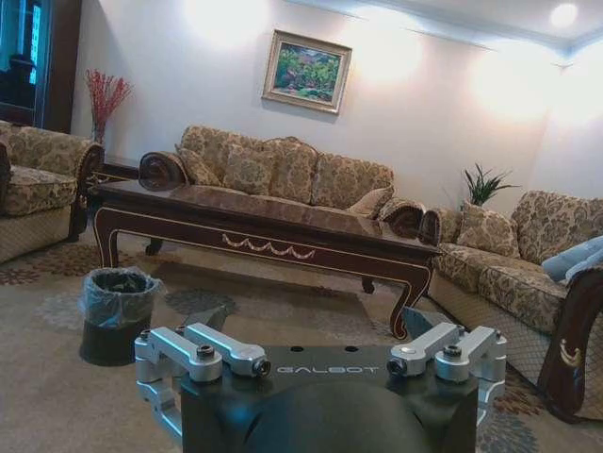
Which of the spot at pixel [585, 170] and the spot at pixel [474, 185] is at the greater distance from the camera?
spot at pixel [474, 185]
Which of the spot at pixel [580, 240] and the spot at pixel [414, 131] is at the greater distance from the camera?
spot at pixel [414, 131]
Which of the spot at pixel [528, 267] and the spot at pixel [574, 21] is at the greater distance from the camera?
spot at pixel [574, 21]
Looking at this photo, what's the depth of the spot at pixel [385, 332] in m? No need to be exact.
2.0
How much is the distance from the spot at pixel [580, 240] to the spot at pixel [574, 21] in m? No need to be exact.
2.5
